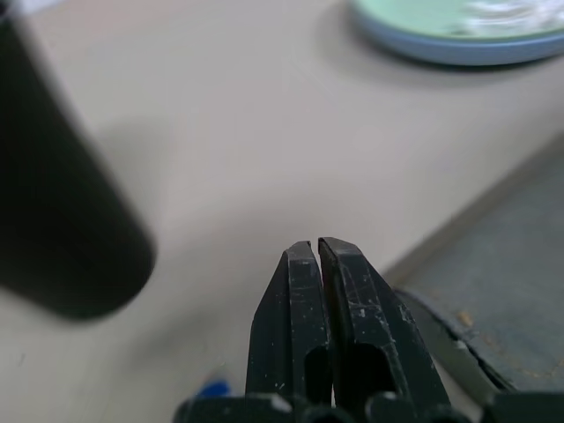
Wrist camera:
depth at the spot at pixel (346, 313) = 6.8cm.
depth at the spot at pixel (483, 200) = 17.4cm.
depth at the spot at pixel (550, 134) = 19.7cm.
depth at the spot at pixel (175, 378) = 14.4cm.
depth at the spot at pixel (300, 322) = 6.5cm.
depth at the spot at pixel (115, 299) = 17.2cm.
the spot at pixel (328, 392) camera range = 6.4cm.
